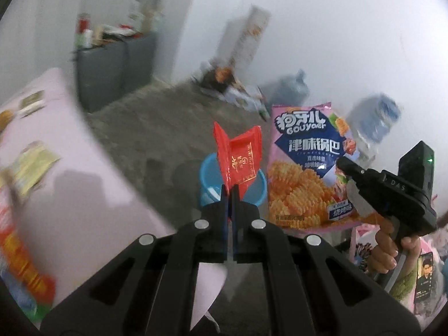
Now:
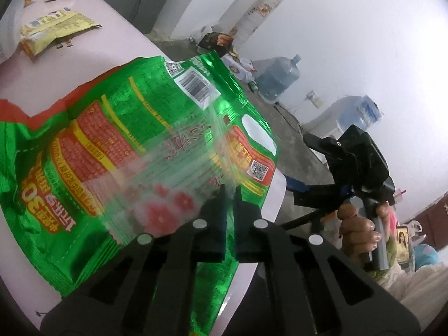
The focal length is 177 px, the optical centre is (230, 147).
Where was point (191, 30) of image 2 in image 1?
[190, 71]
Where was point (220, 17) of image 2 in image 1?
[216, 48]
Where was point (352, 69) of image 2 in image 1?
[361, 69]
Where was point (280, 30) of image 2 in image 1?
[277, 49]
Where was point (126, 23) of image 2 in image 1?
[81, 147]
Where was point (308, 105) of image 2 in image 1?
hidden
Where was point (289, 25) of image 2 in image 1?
[285, 40]
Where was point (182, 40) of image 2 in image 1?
[185, 83]
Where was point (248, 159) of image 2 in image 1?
hidden
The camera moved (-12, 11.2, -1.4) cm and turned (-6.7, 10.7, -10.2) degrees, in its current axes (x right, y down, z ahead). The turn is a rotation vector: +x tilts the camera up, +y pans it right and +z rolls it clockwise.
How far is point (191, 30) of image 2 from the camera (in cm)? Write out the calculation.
Match in image 1: (190, 71)
Lens distortion: too large to triangulate
Estimated depth ≈ 126.8 cm
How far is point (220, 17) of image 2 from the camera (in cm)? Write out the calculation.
Match in image 1: (216, 48)
Lens distortion: too large to triangulate
Estimated depth ≈ 137.6 cm
